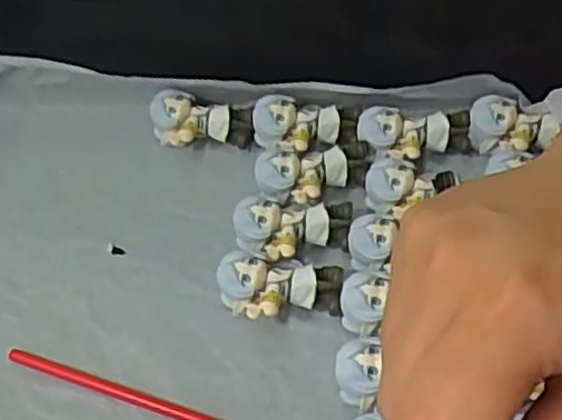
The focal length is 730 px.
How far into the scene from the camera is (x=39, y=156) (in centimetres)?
44.2

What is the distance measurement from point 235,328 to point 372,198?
0.334ft

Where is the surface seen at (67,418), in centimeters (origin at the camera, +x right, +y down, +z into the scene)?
(-10.5, 10.2, 35.6)

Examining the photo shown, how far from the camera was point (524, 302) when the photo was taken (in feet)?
0.503

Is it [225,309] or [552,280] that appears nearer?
[552,280]

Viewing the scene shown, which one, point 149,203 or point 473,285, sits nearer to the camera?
point 473,285

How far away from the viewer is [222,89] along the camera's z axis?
16.93 inches

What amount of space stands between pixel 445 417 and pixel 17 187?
0.341m

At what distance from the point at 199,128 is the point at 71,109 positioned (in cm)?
8.7

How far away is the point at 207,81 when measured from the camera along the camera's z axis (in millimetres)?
424

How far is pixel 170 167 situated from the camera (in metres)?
0.438

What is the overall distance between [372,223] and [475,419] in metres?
0.218

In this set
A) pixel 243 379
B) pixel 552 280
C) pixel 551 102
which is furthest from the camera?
pixel 551 102

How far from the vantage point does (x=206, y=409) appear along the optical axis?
34.9 cm

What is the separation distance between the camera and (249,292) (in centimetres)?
36.3

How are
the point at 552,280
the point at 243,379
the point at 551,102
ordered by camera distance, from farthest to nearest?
the point at 551,102
the point at 243,379
the point at 552,280

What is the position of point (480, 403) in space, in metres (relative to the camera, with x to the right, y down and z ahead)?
(0.043, 0.041, 0.153)

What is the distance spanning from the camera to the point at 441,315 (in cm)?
16.6

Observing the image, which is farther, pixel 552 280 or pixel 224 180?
pixel 224 180

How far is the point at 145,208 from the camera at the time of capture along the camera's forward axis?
0.423 metres

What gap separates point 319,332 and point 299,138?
0.115 meters

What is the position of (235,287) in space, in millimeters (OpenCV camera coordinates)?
(-23, 39, 363)

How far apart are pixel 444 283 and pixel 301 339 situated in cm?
20.7
